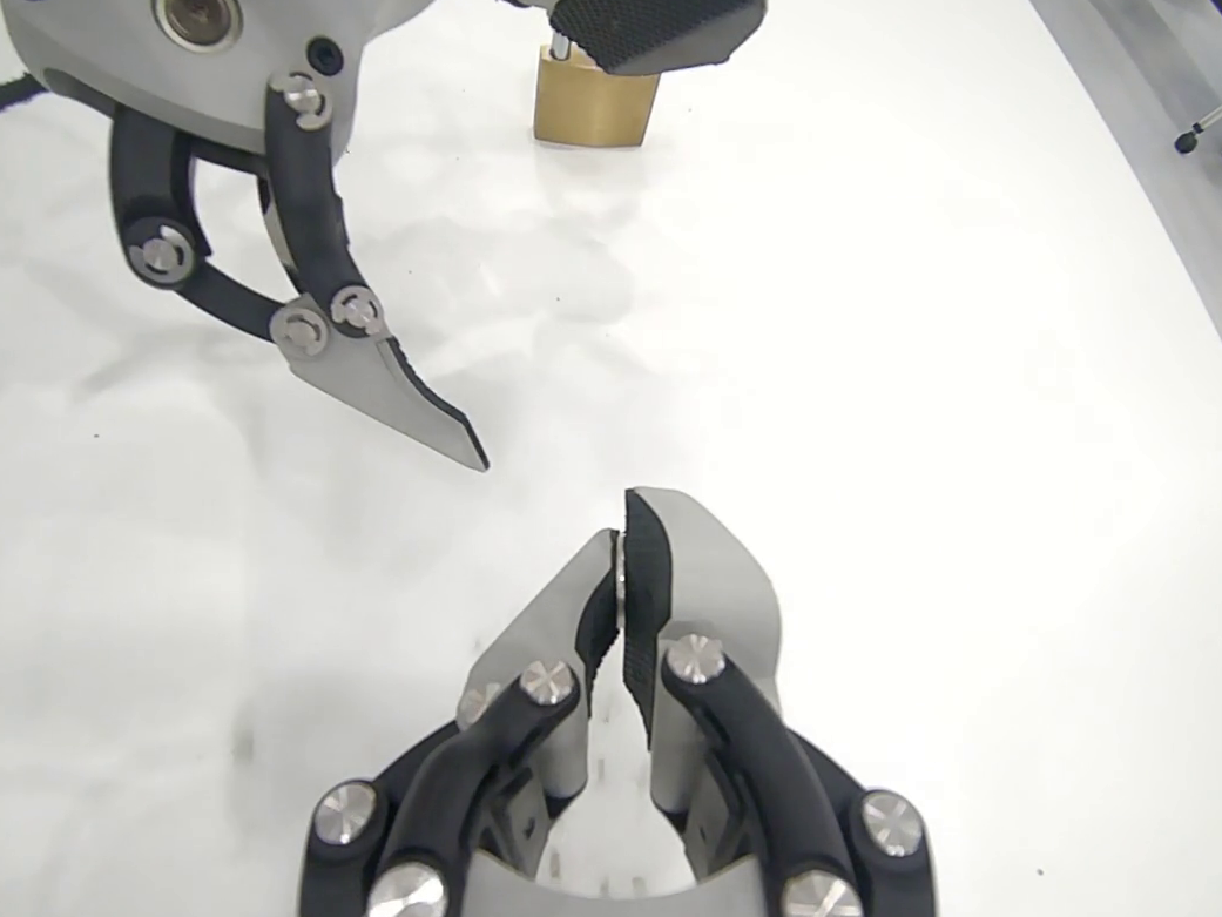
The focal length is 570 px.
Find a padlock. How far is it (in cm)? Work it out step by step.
Location: (593, 107)
Edge pixels: (537, 85), (651, 113)
Span in pixels = √((651 - 537)² + (113 - 85)²) = 117 px
Actual span ≈ 4.4 cm
Distance from the camera = focal length · actual span / span in pixels = 570 · 4.4 / 117 = 21.4 cm
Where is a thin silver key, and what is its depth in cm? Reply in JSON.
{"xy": [616, 580], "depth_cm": 10.6}
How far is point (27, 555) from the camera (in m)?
0.145
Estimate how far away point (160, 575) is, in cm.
15.0
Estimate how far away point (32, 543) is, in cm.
14.6
